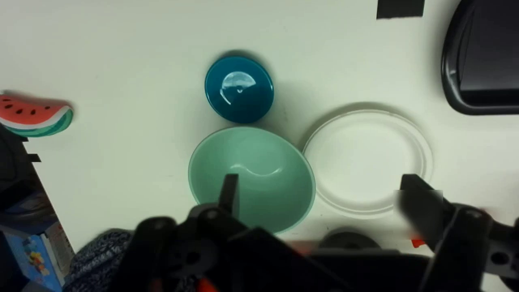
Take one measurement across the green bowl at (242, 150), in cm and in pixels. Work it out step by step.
True size ≈ 16.4 cm
Edges: (195, 149), (312, 203)
Size in the image = √((312 - 195)² + (203 - 149)²) = 129 px
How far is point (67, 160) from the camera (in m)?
0.546
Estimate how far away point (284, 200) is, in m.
0.435
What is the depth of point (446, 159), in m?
0.406
